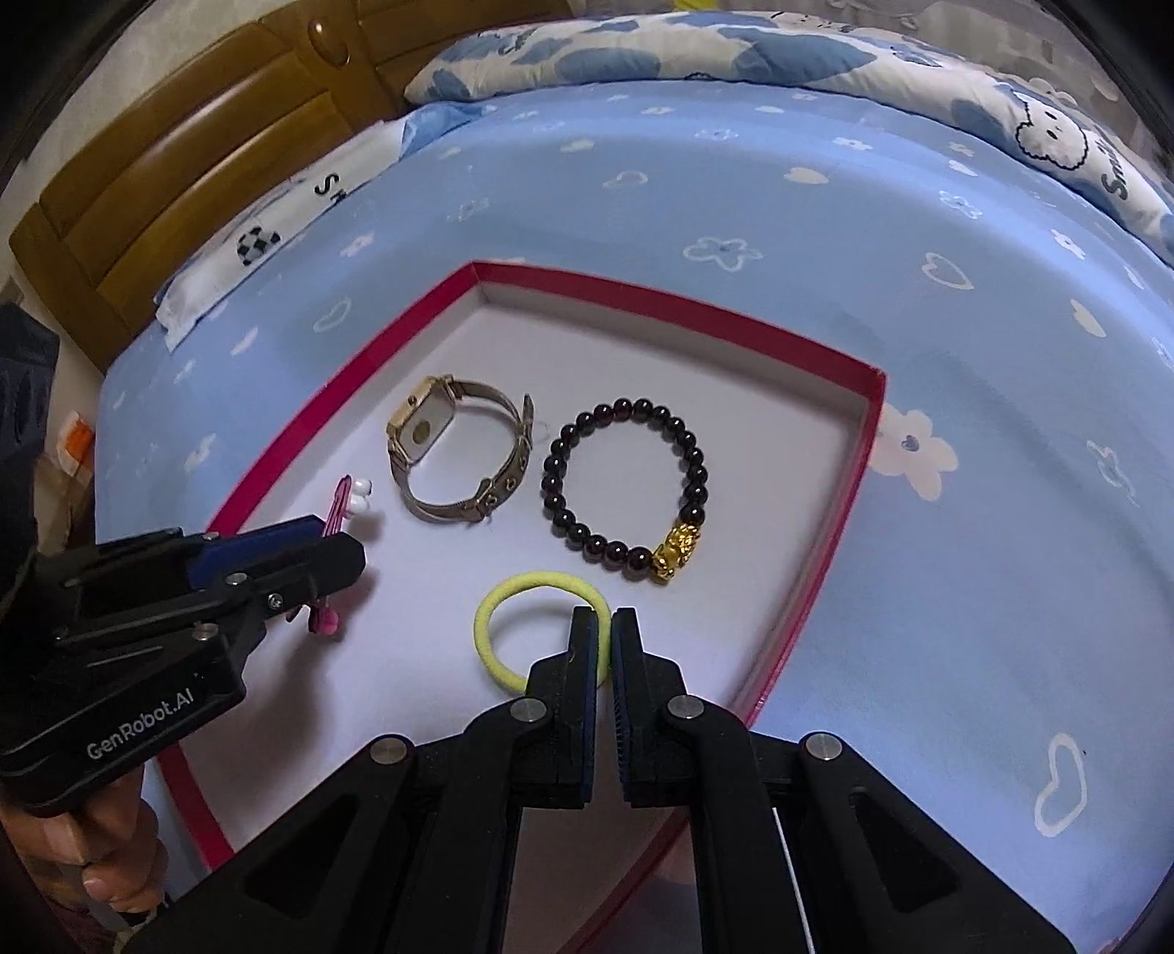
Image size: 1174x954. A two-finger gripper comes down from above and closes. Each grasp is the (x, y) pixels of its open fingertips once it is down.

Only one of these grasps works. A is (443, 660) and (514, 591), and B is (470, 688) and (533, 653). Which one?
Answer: B

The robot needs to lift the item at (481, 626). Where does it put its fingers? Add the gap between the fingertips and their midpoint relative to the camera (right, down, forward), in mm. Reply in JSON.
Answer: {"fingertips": [[454, 669], [533, 634]], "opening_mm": 28, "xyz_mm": [-31, 46, 132]}

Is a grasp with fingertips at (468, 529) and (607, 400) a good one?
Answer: No

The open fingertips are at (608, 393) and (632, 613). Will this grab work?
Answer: Yes

